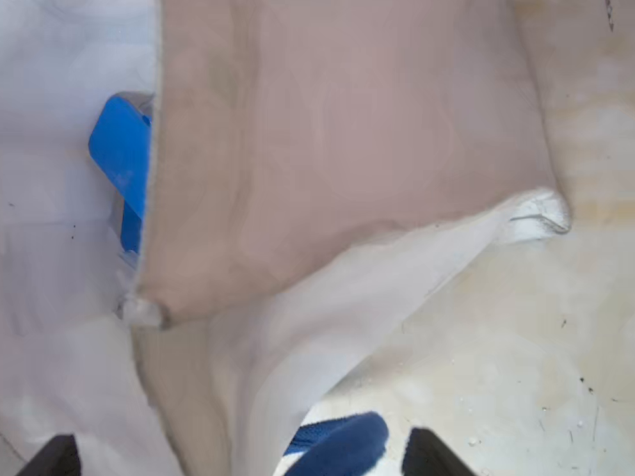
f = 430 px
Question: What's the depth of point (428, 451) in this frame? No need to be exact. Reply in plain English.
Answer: The z-distance from the camera to point (428, 451) is 10cm.

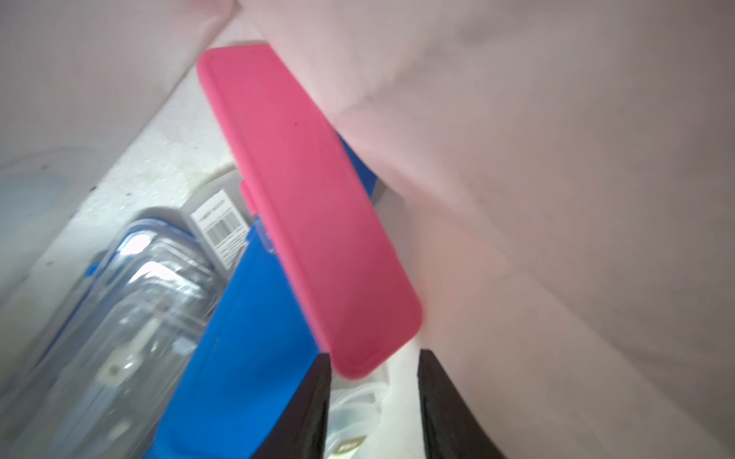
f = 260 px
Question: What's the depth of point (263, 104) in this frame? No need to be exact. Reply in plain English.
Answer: The z-distance from the camera to point (263, 104) is 11cm.

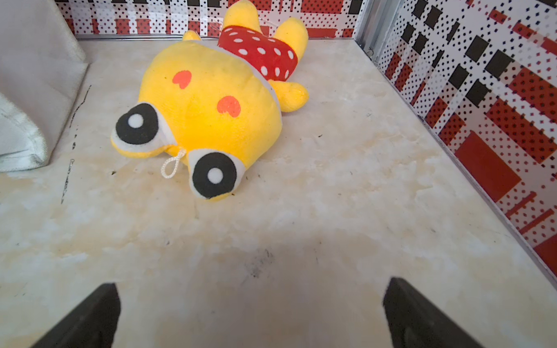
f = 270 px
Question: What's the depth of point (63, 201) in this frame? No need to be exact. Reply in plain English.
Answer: The z-distance from the camera to point (63, 201) is 20cm.

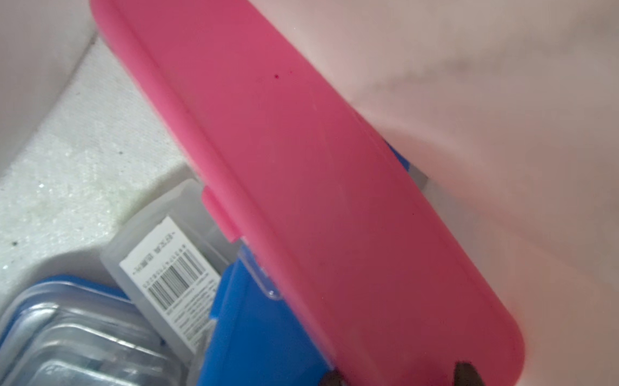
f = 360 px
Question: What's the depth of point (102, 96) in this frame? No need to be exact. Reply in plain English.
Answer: The z-distance from the camera to point (102, 96) is 17cm.

